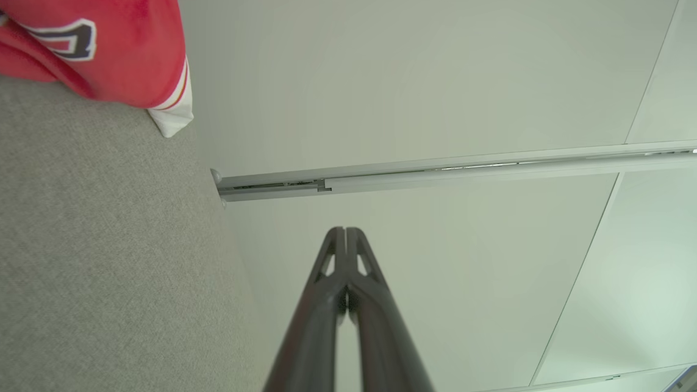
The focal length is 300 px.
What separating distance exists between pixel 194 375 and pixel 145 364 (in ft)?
0.24

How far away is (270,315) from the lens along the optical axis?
90.1 centimetres

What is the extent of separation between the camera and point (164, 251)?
242mm

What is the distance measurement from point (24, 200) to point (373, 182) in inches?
24.94

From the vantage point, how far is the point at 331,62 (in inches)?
24.14

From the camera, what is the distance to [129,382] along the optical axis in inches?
7.14

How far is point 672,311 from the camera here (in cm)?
102.3

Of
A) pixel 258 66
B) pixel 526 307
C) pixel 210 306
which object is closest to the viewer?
pixel 210 306

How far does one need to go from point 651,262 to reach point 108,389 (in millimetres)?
1362

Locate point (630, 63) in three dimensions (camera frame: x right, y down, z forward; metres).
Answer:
(0.637, -0.303, 0.647)

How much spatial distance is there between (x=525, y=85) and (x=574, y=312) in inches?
32.85

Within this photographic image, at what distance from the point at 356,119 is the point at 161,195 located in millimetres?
483

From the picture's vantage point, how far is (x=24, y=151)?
140 mm

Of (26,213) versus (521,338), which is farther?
(521,338)

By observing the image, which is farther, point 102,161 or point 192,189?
point 192,189

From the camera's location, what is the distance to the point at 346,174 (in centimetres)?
72.7

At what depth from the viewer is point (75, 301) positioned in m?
0.15

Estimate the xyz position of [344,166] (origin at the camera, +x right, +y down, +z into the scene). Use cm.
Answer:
(-1.0, -6.9, 71.8)

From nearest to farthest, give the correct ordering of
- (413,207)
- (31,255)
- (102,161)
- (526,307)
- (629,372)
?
(31,255), (102,161), (413,207), (526,307), (629,372)

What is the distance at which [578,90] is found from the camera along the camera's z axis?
670mm

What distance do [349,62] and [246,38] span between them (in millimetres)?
202

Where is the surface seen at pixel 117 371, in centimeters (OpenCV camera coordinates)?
(-14.5, 11.0, 17.4)

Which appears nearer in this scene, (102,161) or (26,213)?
(26,213)
